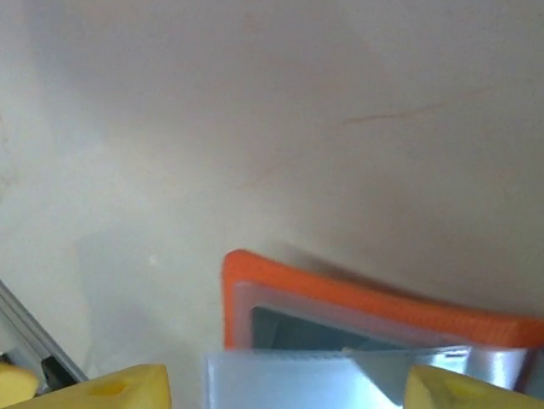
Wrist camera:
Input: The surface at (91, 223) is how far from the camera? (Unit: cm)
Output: 24.6
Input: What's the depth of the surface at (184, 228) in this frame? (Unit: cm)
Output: 18.1
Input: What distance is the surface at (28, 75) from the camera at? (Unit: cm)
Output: 24.0
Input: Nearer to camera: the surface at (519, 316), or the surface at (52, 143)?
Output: surface at (519, 316)
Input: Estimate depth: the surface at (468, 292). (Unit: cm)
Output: 10.3
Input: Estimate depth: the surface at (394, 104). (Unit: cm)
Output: 10.1
